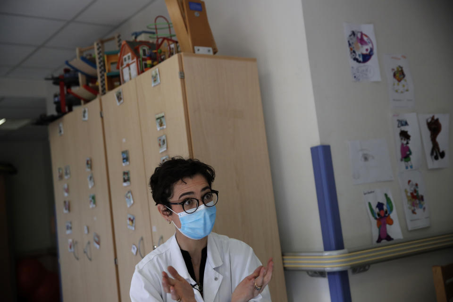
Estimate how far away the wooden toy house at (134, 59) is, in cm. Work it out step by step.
Edge pixels: (124, 40), (124, 82)
Physical size: about 28.0 cm
Size in pixels = 82 - 40 = 42 px
Focal length: about 460 px
Distance = focal length * physical size / size in pixels = 460 * 28.0 / 42 = 306.7 cm
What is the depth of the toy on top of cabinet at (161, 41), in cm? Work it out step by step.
Edge pixels: (162, 15), (152, 66)
Physical size: about 33.5 cm
Size in pixels = sqrt((162 - 152)^2 + (66 - 15)^2) = 52 px
Distance = focal length * physical size / size in pixels = 460 * 33.5 / 52 = 296.3 cm
